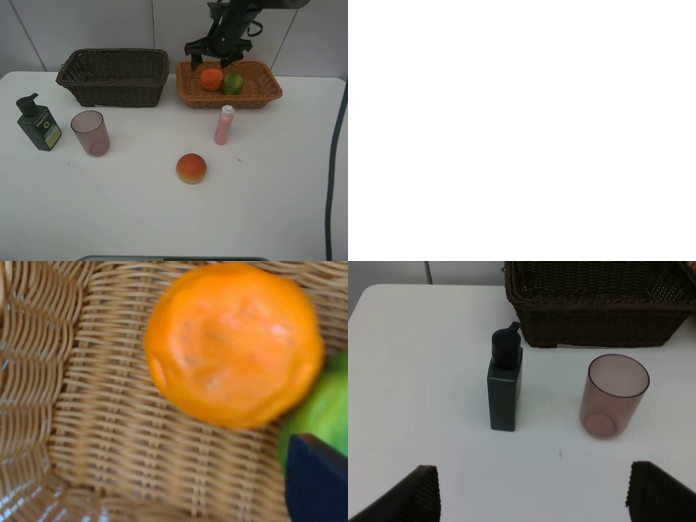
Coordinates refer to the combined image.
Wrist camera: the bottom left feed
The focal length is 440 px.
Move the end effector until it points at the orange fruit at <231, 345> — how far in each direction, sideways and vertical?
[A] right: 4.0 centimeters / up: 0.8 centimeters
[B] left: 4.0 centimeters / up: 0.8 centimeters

A

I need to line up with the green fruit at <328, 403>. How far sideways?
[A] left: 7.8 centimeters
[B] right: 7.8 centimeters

B

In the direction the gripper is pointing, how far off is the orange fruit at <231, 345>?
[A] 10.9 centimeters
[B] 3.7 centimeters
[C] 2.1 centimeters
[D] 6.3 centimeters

D

